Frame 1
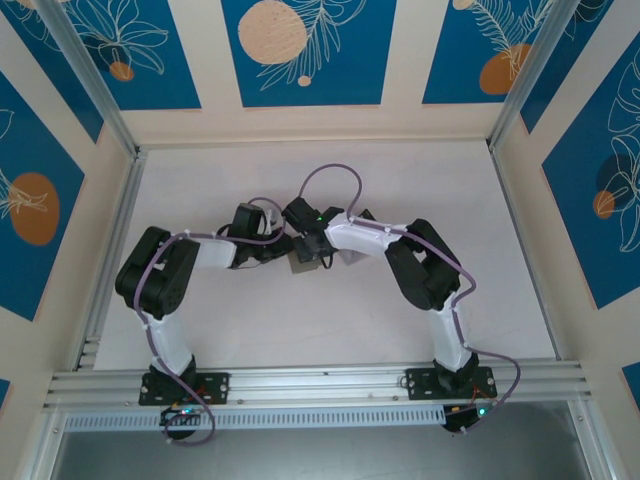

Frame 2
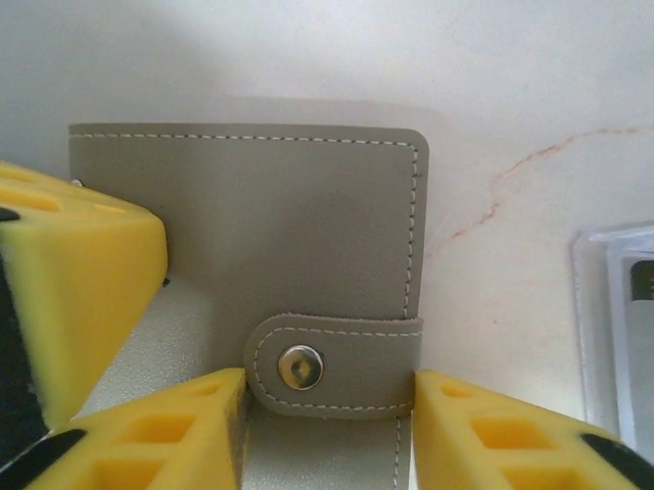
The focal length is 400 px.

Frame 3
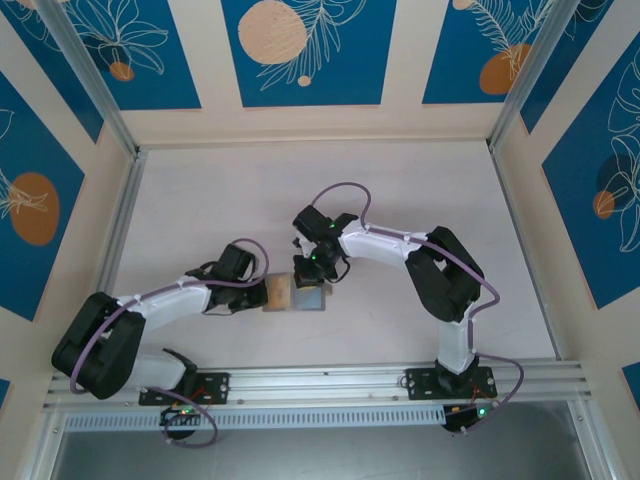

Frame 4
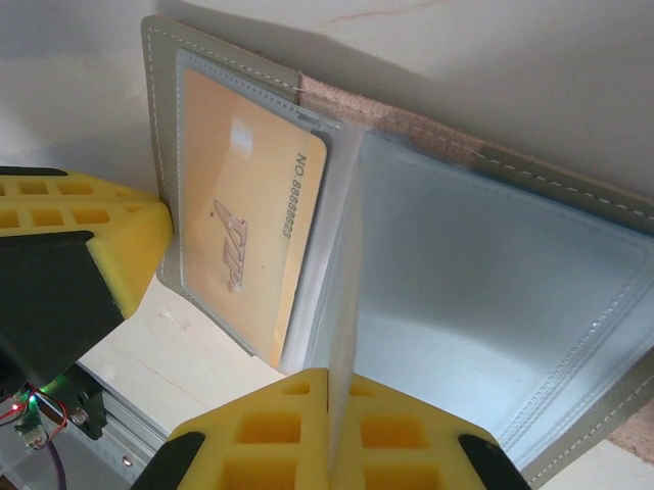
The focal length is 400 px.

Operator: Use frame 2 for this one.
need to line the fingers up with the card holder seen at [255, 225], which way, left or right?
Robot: Left.
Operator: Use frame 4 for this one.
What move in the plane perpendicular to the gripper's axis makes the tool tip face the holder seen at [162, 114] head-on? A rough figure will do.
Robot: Left by 0.06 meters and up by 0.05 meters.
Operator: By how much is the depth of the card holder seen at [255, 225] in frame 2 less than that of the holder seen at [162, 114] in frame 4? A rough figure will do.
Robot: 0.05 meters.
